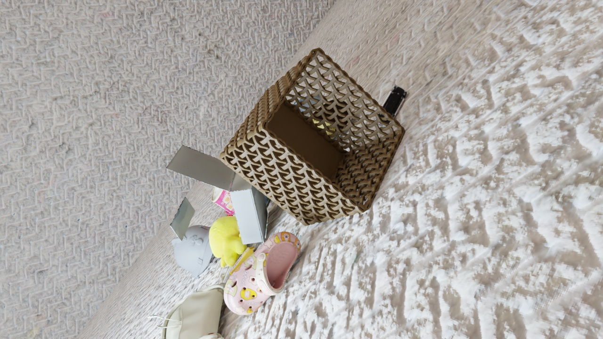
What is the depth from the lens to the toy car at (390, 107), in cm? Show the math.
Edges: (402, 88), (382, 121)
Physical size parallel to the image plane ≈ 8.9 cm
Size in pixels = √((402 − 382)² + (121 − 88)²) = 39 px
Focal length ≈ 430 px
Distance = focal length × physical size ÷ size in pixels = 430 × 8.9 ÷ 39 = 98.1 cm
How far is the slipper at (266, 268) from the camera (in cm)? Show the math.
Edges: (290, 232), (234, 313)
Physical size parallel to the image plane ≈ 19.4 cm
Size in pixels = √((290 − 234)² + (313 − 232)²) = 98 px
Distance = focal length × physical size ÷ size in pixels = 430 × 19.4 ÷ 98 = 85.1 cm
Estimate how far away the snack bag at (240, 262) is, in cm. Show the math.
Edges: (253, 246), (231, 274)
Physical size parallel to the image plane ≈ 9.4 cm
Size in pixels = √((253 − 231)² + (274 − 246)²) = 36 px
Distance = focal length × physical size ÷ size in pixels = 430 × 9.4 ÷ 36 = 112.3 cm
